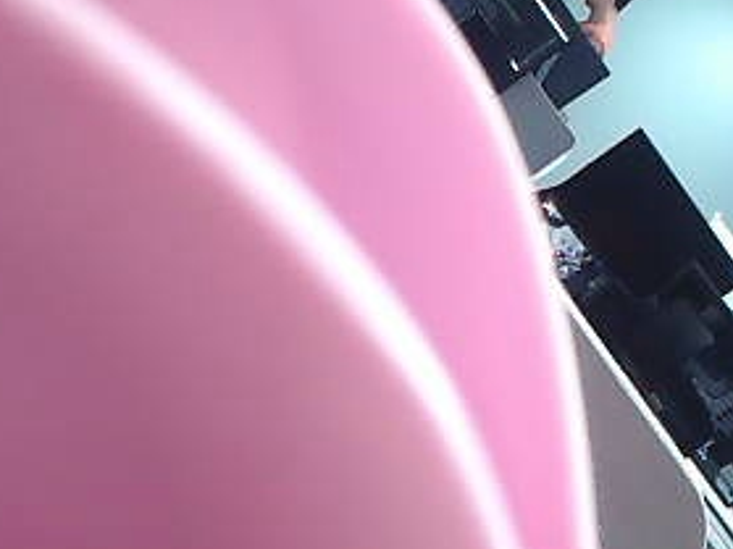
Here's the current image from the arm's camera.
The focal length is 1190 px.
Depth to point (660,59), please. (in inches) 200.3 in
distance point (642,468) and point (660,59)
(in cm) 486.3 cm
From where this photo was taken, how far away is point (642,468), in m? 0.477 m
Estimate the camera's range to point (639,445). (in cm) 47.6 cm
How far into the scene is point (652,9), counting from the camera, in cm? 514.6 cm
